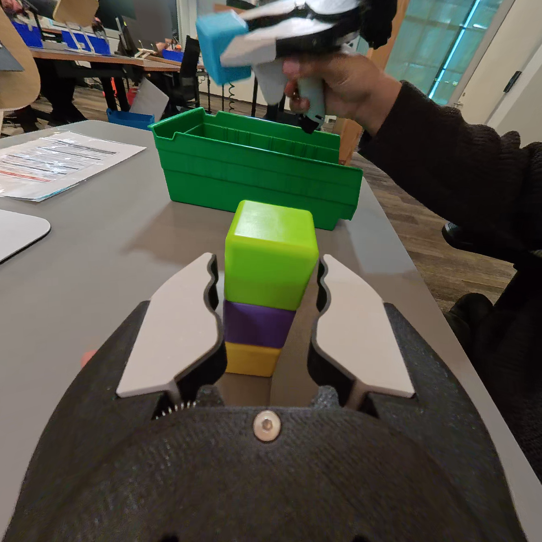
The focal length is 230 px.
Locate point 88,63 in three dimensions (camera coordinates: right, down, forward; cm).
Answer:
(-146.7, -166.6, 182.5)

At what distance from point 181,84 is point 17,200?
3.389 meters

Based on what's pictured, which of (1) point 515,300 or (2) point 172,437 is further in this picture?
(1) point 515,300

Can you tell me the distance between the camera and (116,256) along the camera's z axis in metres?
0.253

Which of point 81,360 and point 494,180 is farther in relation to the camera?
point 494,180

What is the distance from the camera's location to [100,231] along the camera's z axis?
0.915 ft

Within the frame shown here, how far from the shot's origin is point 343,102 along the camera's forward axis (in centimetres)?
29.1

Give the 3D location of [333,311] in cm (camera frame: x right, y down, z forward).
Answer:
(2.3, 1.5, 8.5)

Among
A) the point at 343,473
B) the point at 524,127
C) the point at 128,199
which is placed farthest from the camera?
the point at 524,127

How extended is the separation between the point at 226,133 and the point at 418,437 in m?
0.528

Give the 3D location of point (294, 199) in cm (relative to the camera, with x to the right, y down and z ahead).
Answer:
(3.5, -10.6, 33.6)

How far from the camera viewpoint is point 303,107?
0.290 metres

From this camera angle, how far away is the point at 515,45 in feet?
7.110

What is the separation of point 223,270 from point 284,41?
0.748 feet

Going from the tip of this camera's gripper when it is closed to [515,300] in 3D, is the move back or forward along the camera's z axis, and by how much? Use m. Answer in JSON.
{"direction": "forward", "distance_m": 0.152}

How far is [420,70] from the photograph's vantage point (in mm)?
4220

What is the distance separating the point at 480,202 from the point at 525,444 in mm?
262

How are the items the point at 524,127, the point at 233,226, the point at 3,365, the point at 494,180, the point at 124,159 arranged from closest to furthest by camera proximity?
the point at 233,226
the point at 3,365
the point at 494,180
the point at 124,159
the point at 524,127

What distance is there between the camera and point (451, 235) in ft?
1.217

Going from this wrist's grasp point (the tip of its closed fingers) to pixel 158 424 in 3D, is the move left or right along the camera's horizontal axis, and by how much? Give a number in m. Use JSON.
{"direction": "left", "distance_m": 0.023}

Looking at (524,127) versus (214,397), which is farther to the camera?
(524,127)

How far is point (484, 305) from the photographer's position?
1.131 feet

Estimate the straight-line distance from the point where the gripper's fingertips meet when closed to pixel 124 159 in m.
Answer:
0.470

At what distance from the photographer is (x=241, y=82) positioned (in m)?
4.915

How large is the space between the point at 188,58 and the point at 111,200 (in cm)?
344.6

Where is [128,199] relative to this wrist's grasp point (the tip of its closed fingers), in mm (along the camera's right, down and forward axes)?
(-214, -99, 199)

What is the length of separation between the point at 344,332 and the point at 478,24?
6.338 meters
